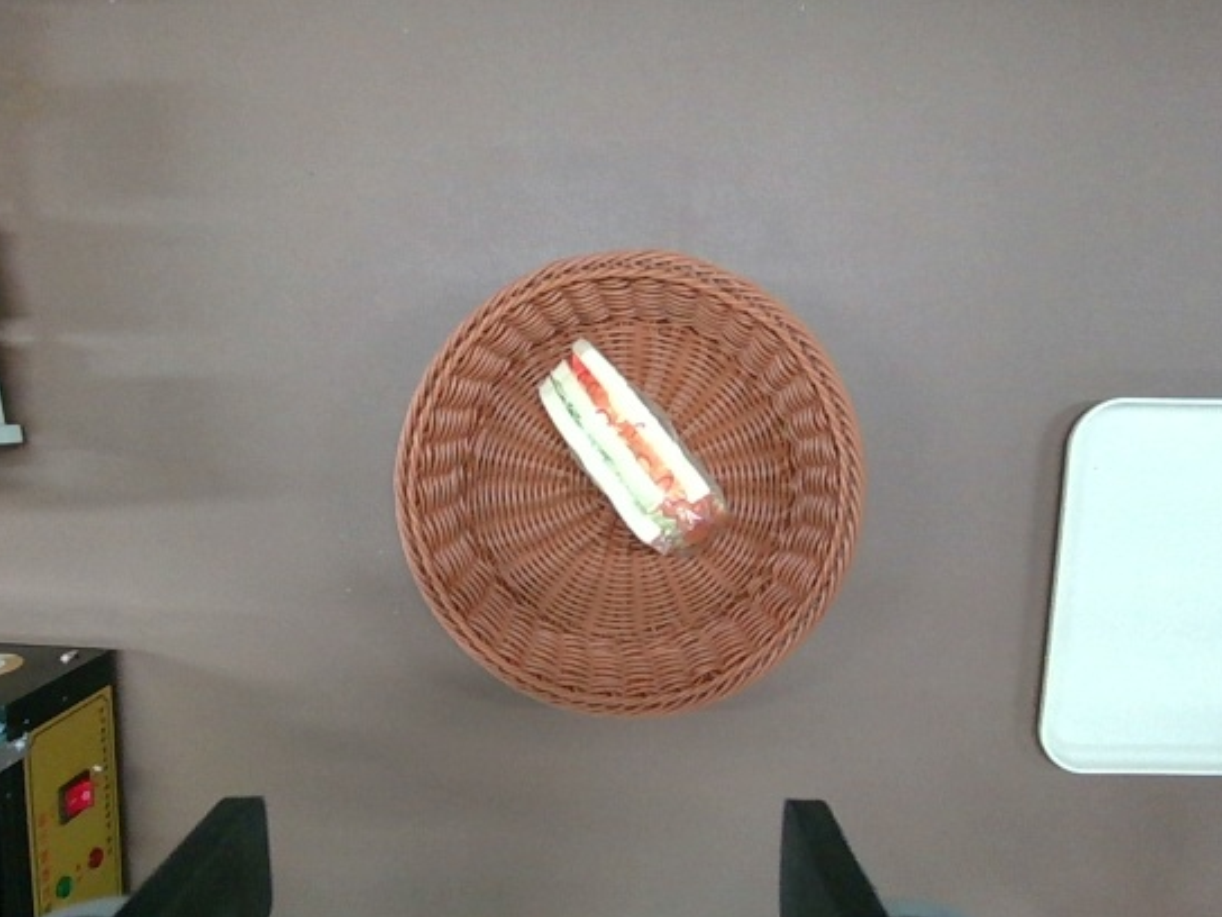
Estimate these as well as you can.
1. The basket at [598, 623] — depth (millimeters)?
603
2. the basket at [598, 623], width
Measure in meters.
0.292
